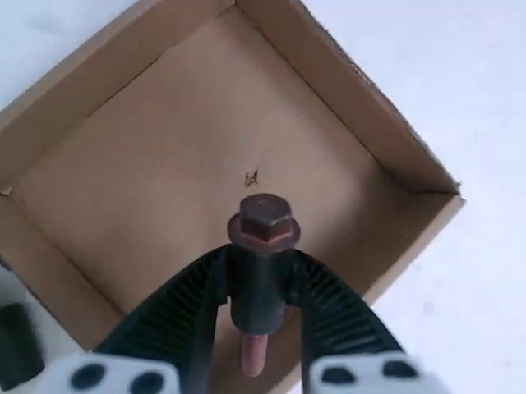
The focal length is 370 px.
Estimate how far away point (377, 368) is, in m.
0.074
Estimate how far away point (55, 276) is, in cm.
16.2
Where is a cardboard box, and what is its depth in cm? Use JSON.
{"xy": [165, 157], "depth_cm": 19.7}
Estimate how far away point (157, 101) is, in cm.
19.8
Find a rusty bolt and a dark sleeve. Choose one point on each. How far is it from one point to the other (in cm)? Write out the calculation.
Rusty bolt: pixel (263, 222), depth ≈ 9.9 cm
Dark sleeve: pixel (256, 300), depth ≈ 11.4 cm
Gap in the image plane ≈ 2.5 cm
Depth gap = 11.4 - 9.9 = 1.5 cm
Straight-line distance = √(gap in the image plane² + depth gap²) = √(2.5² + 1.5²) = 2.9 cm
